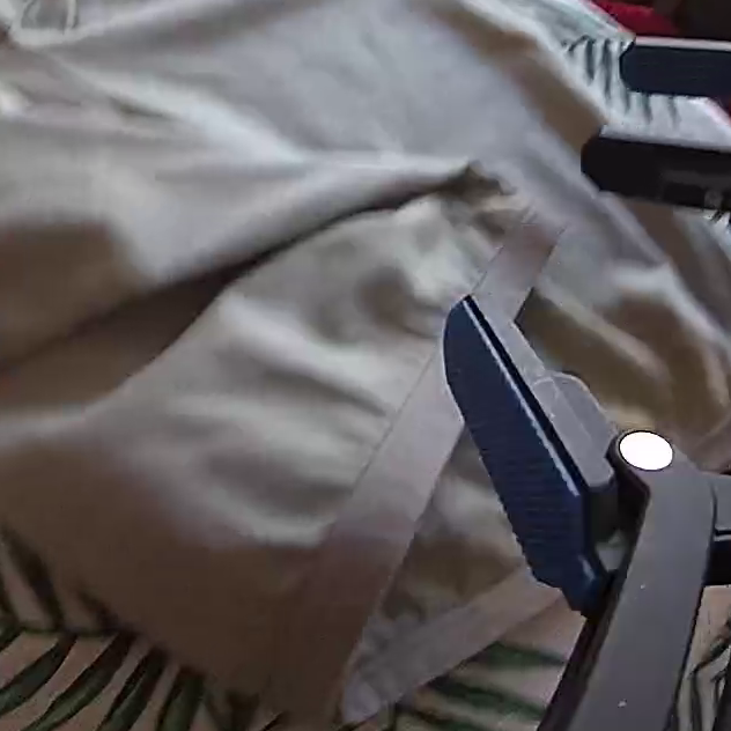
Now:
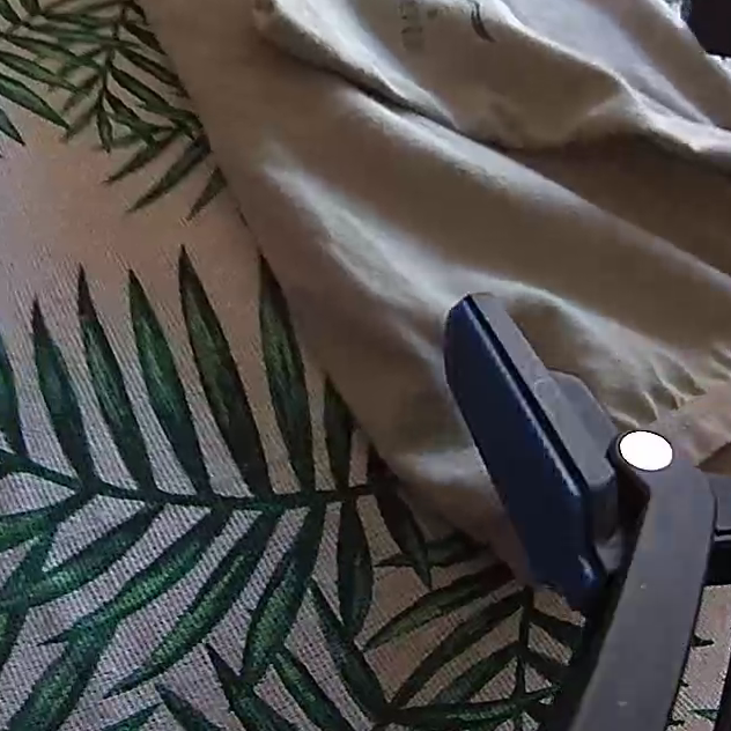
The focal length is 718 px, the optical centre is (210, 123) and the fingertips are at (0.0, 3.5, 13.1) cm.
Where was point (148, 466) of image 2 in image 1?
[58, 607]
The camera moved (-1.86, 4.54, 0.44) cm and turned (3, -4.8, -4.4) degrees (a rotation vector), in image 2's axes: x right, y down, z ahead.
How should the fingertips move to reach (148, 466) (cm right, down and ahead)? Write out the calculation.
Match in image 1: (58, 607)
Lens distortion: too large to triangulate
Depth by eye ≈ 11.6 cm
Right of the camera ≈ -1.1 cm
Down from the camera ≈ 6.1 cm
From the fingertips = (right, down, depth) − fingertips = (-1.1, 6.1, 11.6) − (0.0, 3.5, 13.1) = (-1.1, 2.6, -1.5) cm
Between the fingers? no
